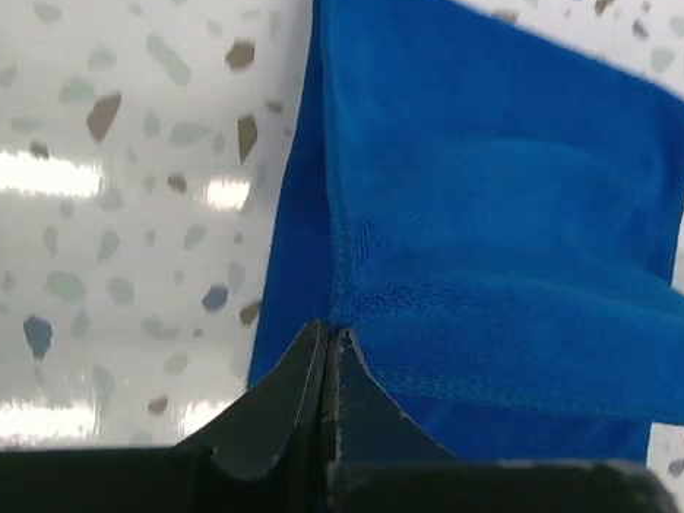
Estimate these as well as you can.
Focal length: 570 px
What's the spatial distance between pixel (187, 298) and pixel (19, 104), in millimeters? ~128 millimeters
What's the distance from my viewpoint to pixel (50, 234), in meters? It's 0.291 meters away.
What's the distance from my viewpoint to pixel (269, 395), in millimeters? Maybe 95 millimeters.
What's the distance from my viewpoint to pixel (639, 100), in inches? That's 15.0 inches.
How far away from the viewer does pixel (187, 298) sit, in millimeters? About 311 millimeters.
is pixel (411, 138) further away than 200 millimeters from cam yes
